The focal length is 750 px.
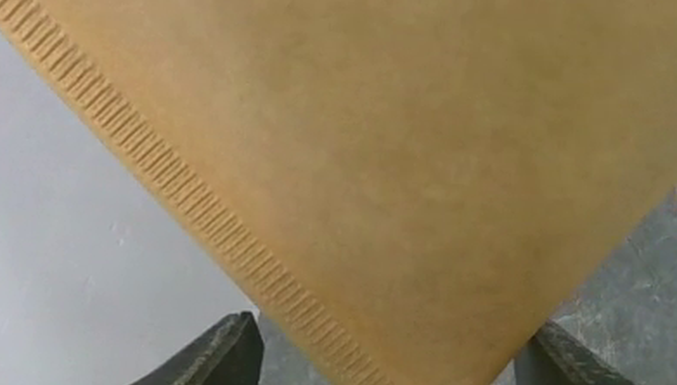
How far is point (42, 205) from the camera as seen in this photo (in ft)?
2.091

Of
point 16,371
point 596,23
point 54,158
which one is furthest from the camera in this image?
point 54,158

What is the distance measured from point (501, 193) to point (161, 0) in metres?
0.057

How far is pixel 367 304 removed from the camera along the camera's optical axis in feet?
0.398

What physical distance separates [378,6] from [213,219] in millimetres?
41

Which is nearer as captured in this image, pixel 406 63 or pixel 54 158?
pixel 406 63

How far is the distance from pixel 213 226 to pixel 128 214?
60.8 centimetres

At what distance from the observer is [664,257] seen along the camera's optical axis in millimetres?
543

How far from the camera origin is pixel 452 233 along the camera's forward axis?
0.118m

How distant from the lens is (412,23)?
0.110 m

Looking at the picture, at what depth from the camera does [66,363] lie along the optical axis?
0.630m

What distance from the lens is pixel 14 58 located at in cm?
63.9

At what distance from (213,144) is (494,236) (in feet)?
0.149

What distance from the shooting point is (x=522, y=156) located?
4.48 inches

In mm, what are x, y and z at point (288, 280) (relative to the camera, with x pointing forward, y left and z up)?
(120, 8, -14)

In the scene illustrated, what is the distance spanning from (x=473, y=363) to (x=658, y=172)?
4.3 centimetres

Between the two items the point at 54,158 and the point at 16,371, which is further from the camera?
the point at 54,158

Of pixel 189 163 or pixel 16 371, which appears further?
pixel 16 371

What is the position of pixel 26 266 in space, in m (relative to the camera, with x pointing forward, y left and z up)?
(0.619, 0.250, -0.060)

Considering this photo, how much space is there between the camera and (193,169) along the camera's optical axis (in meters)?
0.115

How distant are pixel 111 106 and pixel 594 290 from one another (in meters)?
0.515

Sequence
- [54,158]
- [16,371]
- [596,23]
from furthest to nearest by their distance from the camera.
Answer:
[54,158] > [16,371] > [596,23]

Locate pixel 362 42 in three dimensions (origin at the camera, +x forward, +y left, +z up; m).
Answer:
(0.110, -0.004, 0.022)
